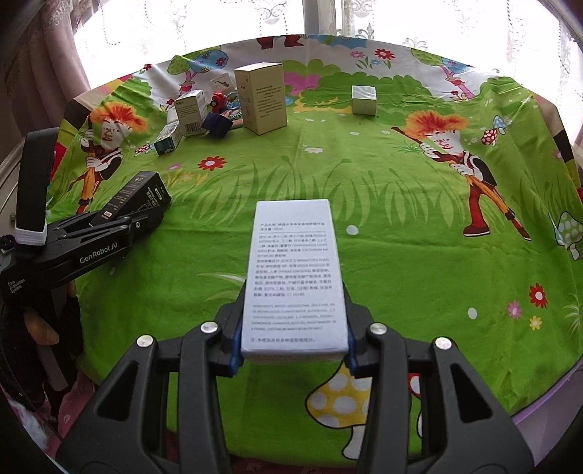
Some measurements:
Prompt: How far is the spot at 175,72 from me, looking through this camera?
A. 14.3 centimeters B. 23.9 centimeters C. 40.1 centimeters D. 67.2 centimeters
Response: C.

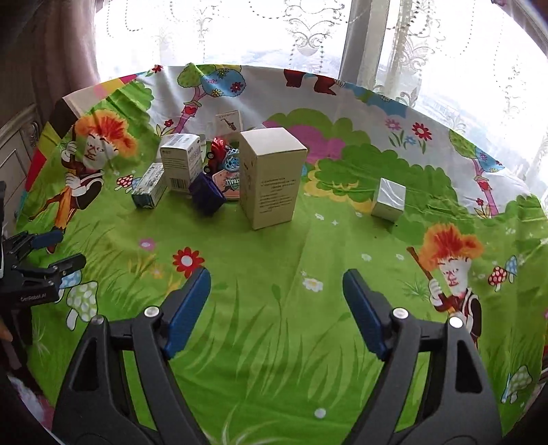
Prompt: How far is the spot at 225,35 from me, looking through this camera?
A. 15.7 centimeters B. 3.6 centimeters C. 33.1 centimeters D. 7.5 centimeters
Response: C.

